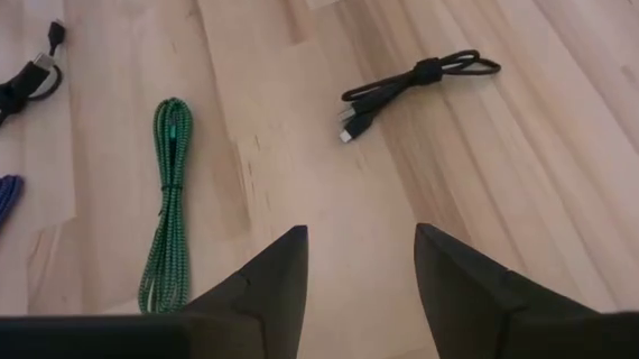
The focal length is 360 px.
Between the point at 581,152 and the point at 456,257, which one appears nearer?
the point at 456,257

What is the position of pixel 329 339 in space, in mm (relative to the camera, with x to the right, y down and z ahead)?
(6, 101, 231)

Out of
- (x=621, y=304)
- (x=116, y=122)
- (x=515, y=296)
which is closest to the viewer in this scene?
(x=515, y=296)

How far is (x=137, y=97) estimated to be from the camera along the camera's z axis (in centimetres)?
32.1

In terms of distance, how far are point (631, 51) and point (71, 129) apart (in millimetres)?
446

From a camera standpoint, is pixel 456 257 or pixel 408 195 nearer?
pixel 456 257

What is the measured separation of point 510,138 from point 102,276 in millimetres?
313

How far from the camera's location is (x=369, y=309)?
231mm

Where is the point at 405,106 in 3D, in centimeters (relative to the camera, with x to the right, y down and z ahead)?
(6.3, -5.4, 26.6)

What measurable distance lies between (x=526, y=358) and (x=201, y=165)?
266 millimetres

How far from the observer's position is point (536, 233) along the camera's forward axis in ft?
0.731

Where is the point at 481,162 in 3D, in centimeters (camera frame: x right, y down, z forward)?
(11.0, -1.2, 24.2)

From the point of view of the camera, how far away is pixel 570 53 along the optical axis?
251 mm

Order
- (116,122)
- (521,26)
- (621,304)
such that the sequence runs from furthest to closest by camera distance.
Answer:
(116,122) → (521,26) → (621,304)

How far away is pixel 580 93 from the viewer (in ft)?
0.793

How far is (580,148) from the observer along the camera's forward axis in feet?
0.760

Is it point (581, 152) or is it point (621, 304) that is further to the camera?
point (581, 152)

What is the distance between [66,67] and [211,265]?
0.249 metres

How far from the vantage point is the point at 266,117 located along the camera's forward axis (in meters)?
0.288

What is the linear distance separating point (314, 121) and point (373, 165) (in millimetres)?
58

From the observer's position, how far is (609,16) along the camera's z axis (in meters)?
0.253

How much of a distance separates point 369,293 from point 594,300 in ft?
0.432

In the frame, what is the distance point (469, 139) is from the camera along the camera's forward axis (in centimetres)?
24.9
